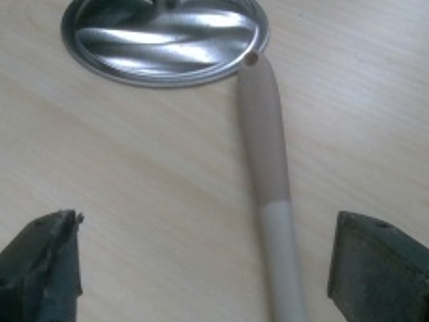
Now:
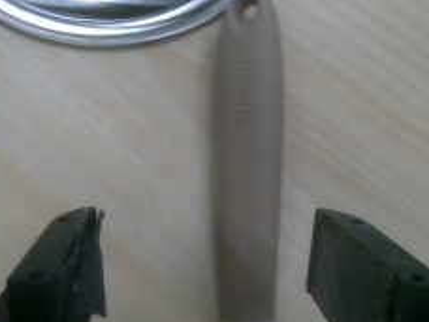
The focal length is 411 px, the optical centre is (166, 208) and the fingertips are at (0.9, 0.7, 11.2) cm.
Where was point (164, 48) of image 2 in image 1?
[207, 87]
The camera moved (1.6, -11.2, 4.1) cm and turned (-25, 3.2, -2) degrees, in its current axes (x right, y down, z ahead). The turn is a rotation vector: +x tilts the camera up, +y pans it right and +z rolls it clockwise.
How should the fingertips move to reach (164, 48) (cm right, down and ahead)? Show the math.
Same point in image 1: (207, 87)
Lens distortion: small
With the camera's turn undone = (207, 87) rotated by (25, -3.2, 2) degrees = (201, -151)
Parallax in y = -151 - 48 = -199 px
Pixels from centre = -151 - 208 = -359 px
Depth = (focal length · move down - pixels from centre · move ahead) / parallax = (411 · (-11.2) - (-359) · 4.1) / (-199) = (-4603.2 - (-1471.9)) / (-199) = -3131.3 / (-199) = 15.7 cm
Right of the camera = (x - centre x) · depth / focal length = (164 - 166) · 15.7 / 411 = -0.1 cm
Down from the camera = (y - centre y) · depth / focal length = (48 - 208) · 15.7 / 411 = -6.1 cm
Offset = (right, down, depth) - fingertips = (-0.1, -6.1, 15.7) - (0.9, 0.7, 11.2) = (-1.0, -6.8, 4.5) cm
Between the fingers? no
